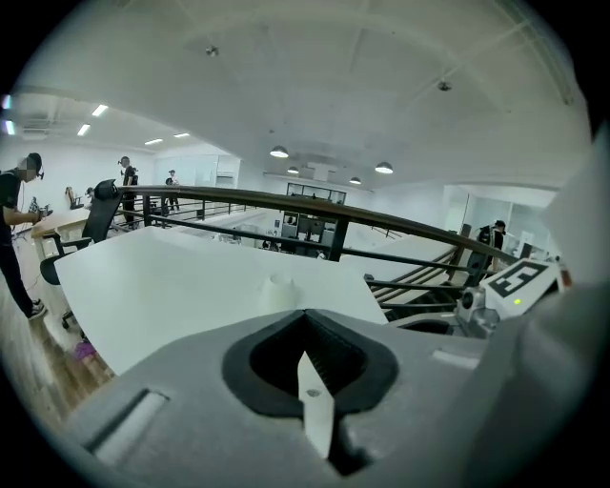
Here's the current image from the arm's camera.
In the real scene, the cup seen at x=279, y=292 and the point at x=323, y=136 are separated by 16.3 feet, point to point.
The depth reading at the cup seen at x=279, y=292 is 1.0 feet.
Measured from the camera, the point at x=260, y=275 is 1.4 feet away.
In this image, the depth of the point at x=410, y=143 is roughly 9.5 feet.
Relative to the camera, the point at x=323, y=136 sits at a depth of 12.8 feet.
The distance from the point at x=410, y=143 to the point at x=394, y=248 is 10.1 feet.
